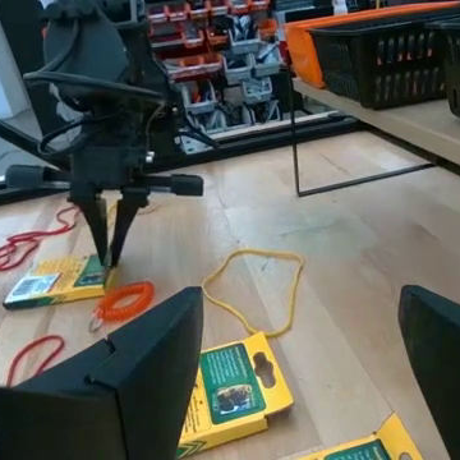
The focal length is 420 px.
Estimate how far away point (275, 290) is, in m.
0.376
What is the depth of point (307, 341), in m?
0.315
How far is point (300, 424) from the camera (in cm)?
25.3
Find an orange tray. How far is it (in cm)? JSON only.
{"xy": [299, 38], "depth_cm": 38.6}
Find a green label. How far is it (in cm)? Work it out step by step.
Pixel: (228, 375)
Endpoints: (206, 390), (254, 375)
Size in the image = sqrt((254 - 206)^2 + (390 - 375)^2) = 50 px
Actual size ≈ 3.3 cm
Distance = focal length * actual size / size in the image = 420 * 3.3 / 50 = 27.7 cm
